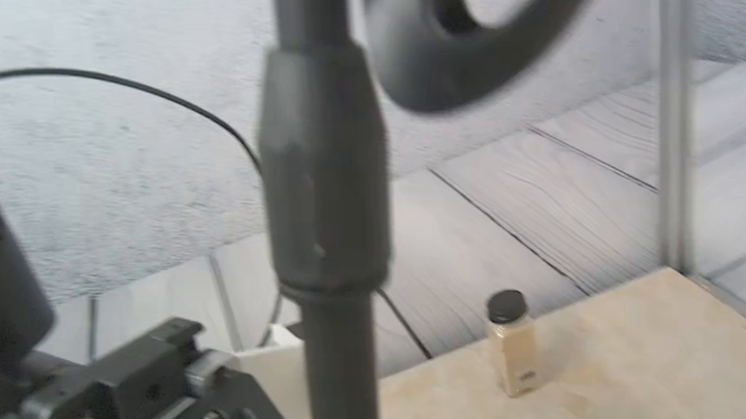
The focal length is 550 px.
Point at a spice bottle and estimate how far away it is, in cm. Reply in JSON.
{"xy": [512, 331], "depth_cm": 57.3}
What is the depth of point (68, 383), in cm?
17.9
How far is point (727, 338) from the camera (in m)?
0.61
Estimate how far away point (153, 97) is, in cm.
50.7
